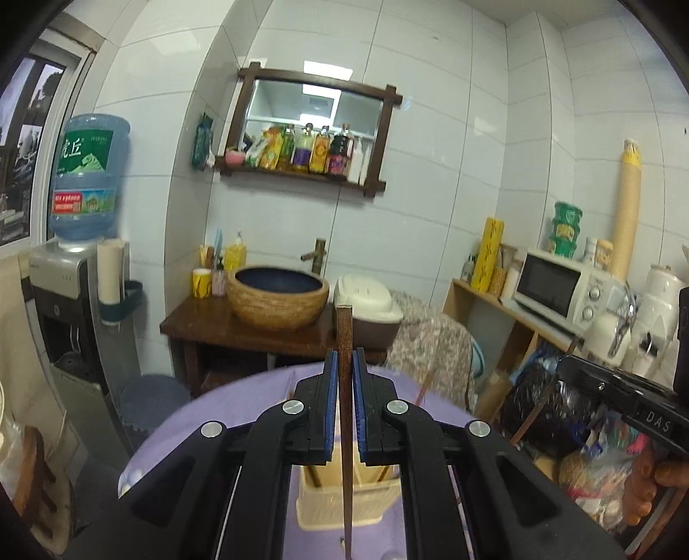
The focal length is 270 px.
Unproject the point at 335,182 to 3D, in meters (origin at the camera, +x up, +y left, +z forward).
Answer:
(0.446, 0.040, 1.041)

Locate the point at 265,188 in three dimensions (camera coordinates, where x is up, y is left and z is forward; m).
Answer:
(0.448, 0.354, 1.079)

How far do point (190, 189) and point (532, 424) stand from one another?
4.830 feet

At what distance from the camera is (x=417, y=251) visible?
50.77 inches

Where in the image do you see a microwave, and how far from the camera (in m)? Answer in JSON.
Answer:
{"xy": [555, 289], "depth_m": 0.786}

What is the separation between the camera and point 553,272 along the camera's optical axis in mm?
801

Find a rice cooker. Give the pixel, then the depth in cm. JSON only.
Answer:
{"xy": [366, 306], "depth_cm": 79.3}

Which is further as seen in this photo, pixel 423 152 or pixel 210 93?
pixel 423 152

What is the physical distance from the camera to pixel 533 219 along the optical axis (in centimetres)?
100.6

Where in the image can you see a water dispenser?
[73,302]

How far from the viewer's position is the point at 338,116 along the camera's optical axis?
103.3 centimetres

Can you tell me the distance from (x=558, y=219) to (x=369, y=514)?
1.199 m

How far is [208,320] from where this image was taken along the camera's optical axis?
83.5cm

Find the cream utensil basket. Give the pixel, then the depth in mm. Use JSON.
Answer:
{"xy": [325, 507], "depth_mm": 243}

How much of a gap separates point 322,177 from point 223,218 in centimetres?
48.4

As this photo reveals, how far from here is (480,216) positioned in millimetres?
1286

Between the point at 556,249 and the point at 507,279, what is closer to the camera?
the point at 556,249

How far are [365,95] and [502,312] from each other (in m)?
1.249

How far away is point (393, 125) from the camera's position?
3.515 ft

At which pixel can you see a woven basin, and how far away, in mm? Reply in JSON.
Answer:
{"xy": [277, 297], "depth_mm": 795}

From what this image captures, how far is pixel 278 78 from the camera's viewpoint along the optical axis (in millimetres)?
889

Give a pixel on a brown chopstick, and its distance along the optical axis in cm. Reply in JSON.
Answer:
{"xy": [344, 336], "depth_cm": 11.8}

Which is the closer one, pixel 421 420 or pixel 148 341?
pixel 421 420
